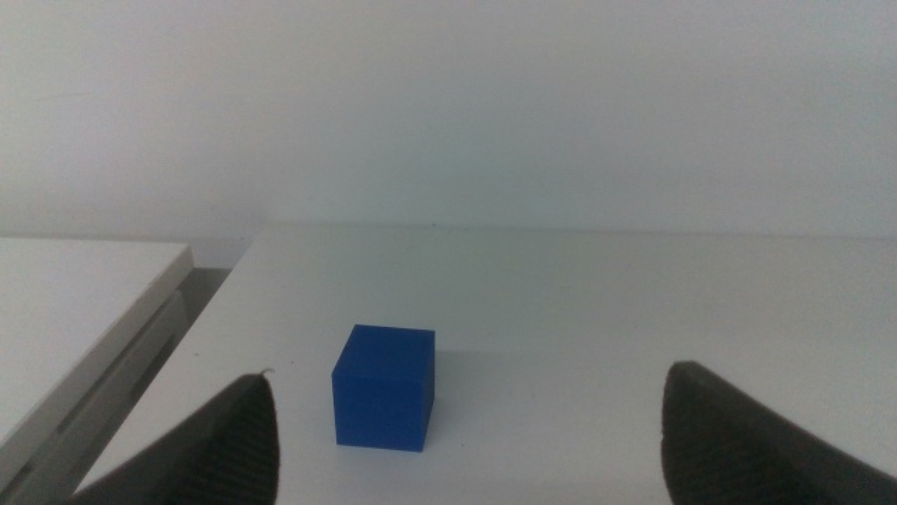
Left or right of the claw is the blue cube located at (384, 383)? Left, judging by the image.
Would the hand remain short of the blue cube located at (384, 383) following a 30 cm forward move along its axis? No.
